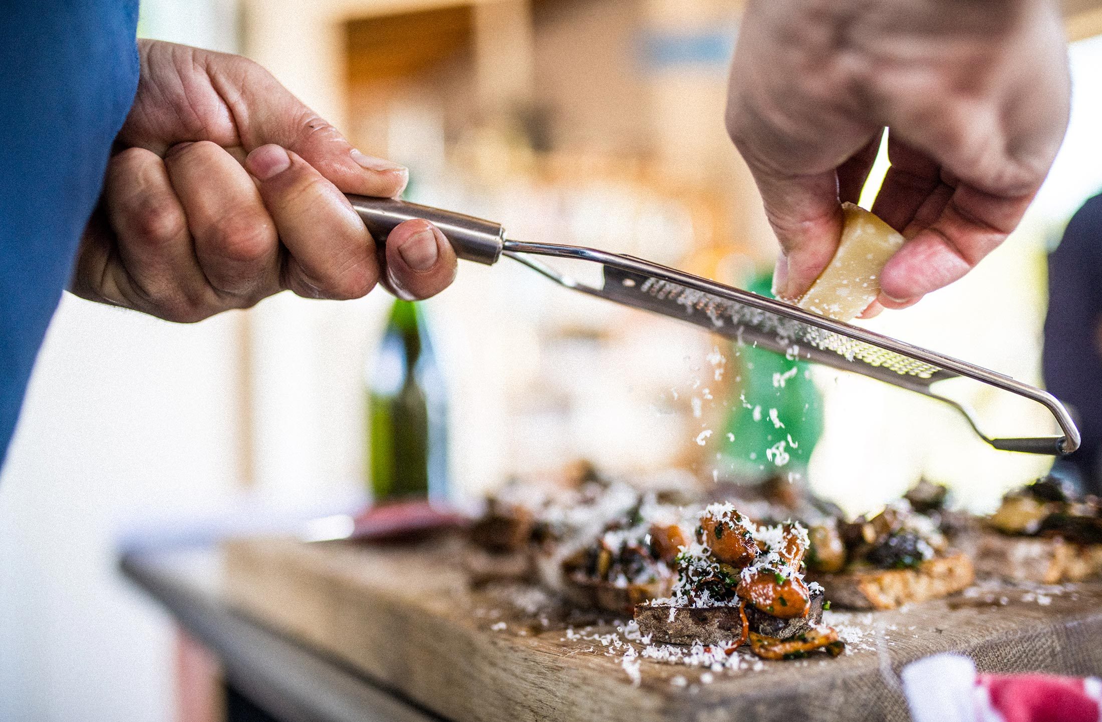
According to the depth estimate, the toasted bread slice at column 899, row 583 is 42.7 cm from the camera.
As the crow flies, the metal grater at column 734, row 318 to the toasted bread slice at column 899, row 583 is 13.2 cm.
